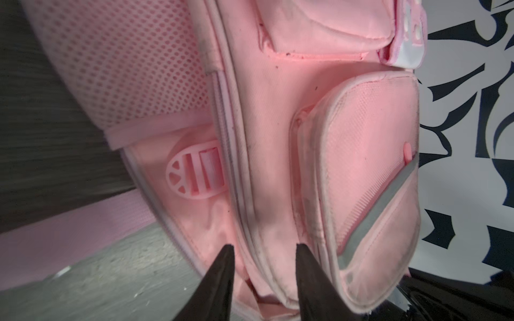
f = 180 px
Operator: Going to the pink buckle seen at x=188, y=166 and then back again, does the gripper move rightward first, in the camera's view?
[a] yes
[b] no
Robot: [b]
Operator: In the camera's view, which direction should the gripper travel to get farther from the pink buckle, right or left?
[a] left
[b] right
Robot: [b]
